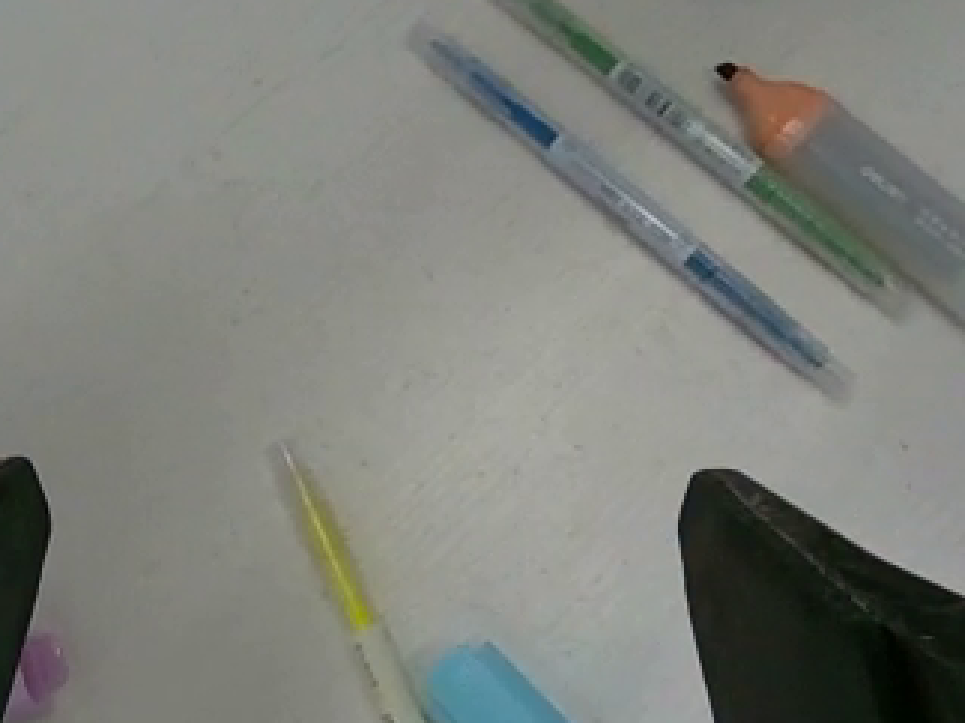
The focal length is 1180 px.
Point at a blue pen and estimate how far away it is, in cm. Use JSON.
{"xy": [572, 156], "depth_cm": 31.9}
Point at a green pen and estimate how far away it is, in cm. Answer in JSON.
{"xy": [622, 79], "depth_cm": 32.5}
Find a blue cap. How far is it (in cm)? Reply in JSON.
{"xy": [497, 721], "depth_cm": 28.4}
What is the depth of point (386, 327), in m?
0.321
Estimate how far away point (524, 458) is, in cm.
31.2
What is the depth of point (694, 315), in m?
0.317
